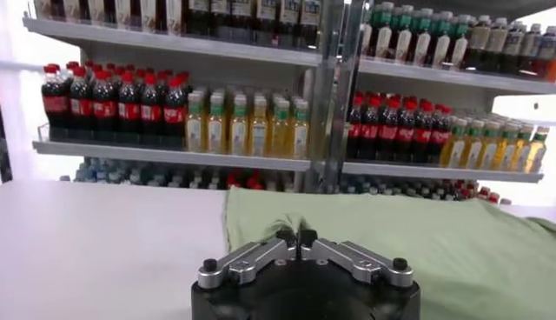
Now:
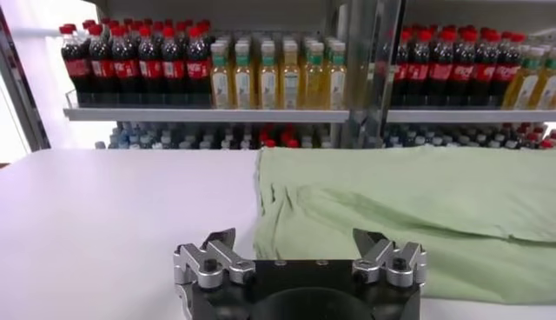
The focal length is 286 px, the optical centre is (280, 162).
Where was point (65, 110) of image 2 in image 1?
[34, 143]
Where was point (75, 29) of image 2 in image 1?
[58, 69]
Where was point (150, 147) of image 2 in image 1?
[119, 183]
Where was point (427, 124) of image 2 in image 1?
[379, 177]
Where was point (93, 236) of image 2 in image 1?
[74, 256]
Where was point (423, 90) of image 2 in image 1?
[374, 147]
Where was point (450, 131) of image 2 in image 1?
[399, 184]
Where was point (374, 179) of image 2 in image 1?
[322, 219]
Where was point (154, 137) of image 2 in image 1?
[123, 175]
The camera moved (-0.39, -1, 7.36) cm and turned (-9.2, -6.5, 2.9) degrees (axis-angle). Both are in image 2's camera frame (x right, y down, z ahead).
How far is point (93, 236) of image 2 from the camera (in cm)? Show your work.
Same point in image 1: (74, 256)
Lens distortion: small
With the camera's turn undone = (74, 256) rotated by (9.2, 6.5, -2.9) degrees = (130, 211)
Shift in x = 130 - 93 = 37 px
Pixels from centre = 130 - 280 = -150 px
Depth = (focal length * move right - pixels from centre * move ahead) / shift = (286 * (-0.39) - (-150) * 7.36) / 37 = (-111.54 - (-1104)) / 37 = 992.46 / 37 = 26.8 cm
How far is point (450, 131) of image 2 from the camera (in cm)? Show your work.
Same point in image 1: (399, 184)
Lens distortion: small
With the camera's turn undone = (399, 184) rotated by (9.2, 6.5, -2.9) degrees = (439, 131)
Shift in x = 439 - 450 = -11 px
Pixels from centre = 439 - 280 = 159 px
Depth = (focal length * move right - pixels from centre * move ahead) / shift = (286 * (-0.39) - 159 * 7.36) / (-11) = (-111.54 - 1170.24) / (-11) = -1281.78 / (-11) = 116.5 cm
